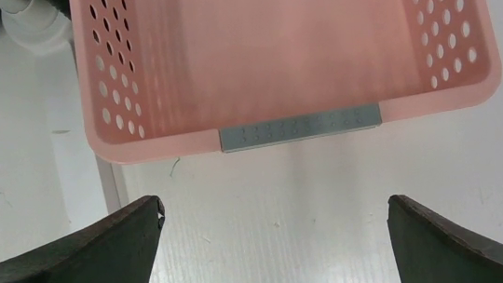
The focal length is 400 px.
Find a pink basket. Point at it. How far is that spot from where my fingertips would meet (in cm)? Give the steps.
Where the fingertips would meet: pixel (272, 203), depth ≈ 15.0 cm
Pink basket: pixel (244, 28), depth ≈ 28.9 cm
Forward = object depth − fingertip depth = 28.9 − 15.0 = 13.9 cm
Right of the fingertips ≈ -2.1 cm
Down from the fingertips ≈ -11.0 cm
Distance = √(forward² + right² + down²) = √(13.9² + (-2.1)² + (-11.0)²) = 17.8 cm
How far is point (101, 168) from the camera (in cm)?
27.5
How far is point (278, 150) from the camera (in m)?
0.284
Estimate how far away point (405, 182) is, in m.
0.277
